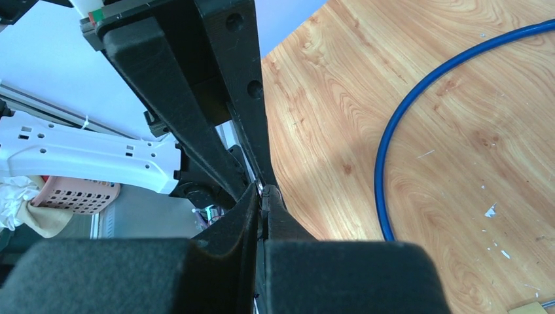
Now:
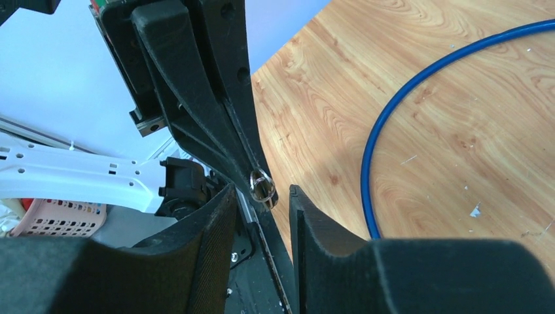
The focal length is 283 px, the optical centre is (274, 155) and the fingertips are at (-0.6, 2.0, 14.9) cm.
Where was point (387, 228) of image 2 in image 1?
[398, 222]
